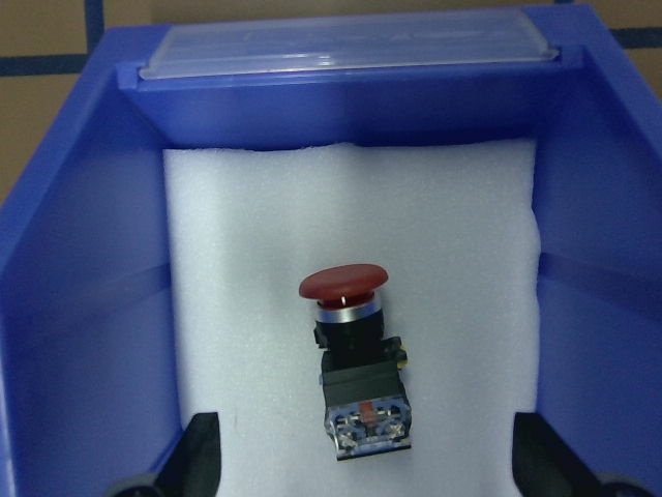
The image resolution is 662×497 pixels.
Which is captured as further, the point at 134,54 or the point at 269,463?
the point at 269,463

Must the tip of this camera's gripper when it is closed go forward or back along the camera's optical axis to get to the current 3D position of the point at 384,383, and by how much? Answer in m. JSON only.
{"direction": "forward", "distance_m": 0.038}

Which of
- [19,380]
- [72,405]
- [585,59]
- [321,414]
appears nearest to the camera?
[19,380]

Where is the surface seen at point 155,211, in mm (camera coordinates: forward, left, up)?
(213, 79, 17)

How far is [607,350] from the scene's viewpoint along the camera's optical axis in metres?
0.166

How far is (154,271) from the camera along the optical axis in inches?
8.35

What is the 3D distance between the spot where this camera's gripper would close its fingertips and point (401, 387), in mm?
44

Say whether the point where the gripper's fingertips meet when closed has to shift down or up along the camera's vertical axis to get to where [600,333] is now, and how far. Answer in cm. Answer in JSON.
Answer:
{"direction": "up", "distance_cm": 2.8}

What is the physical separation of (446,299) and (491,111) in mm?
85

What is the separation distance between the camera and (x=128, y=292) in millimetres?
189

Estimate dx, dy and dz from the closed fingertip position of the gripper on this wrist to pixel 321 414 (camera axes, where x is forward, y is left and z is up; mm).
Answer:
(73, 19, -22)

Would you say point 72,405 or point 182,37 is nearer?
point 72,405

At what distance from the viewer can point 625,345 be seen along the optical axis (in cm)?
15.6

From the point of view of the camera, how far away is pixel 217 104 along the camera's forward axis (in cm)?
19.3

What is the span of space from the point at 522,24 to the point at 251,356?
184mm

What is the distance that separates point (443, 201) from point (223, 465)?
0.544 feet

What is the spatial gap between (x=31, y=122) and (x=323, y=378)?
202mm

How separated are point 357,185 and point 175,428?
14.3cm

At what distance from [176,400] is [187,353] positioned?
2.3 cm

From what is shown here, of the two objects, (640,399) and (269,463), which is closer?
(640,399)

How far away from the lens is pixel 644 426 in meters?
0.147

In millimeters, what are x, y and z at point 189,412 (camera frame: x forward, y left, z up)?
(233, 70, -79)

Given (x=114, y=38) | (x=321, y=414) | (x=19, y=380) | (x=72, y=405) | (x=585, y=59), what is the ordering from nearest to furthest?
(x=19, y=380), (x=72, y=405), (x=585, y=59), (x=114, y=38), (x=321, y=414)

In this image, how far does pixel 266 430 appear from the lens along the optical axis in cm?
23.4

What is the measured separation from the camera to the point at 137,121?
19.6 centimetres

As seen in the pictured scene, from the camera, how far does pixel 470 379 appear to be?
0.747ft

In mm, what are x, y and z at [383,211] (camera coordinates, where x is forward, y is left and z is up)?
(220, -23, 18)
